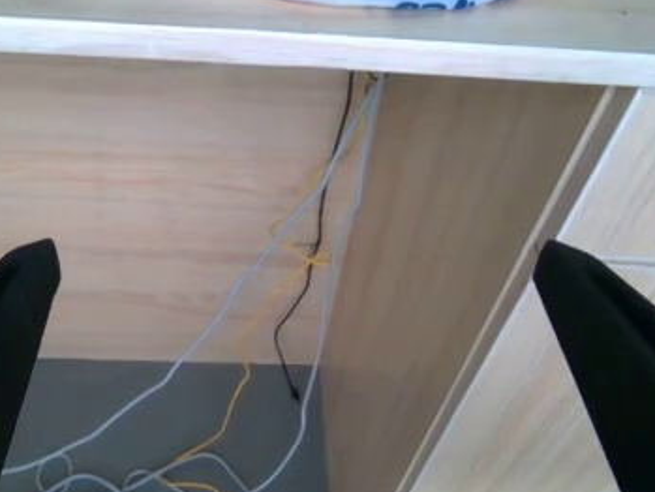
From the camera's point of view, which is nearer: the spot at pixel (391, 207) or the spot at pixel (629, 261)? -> the spot at pixel (629, 261)
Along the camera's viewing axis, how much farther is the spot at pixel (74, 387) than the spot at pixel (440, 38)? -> 34.0 inches
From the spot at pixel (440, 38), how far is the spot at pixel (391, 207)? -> 19.5 inches
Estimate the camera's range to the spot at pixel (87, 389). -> 46.9 inches
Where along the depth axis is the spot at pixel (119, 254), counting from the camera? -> 41.8 inches
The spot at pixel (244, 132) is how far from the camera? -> 36.2 inches
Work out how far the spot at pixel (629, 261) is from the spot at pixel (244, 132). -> 23.4 inches
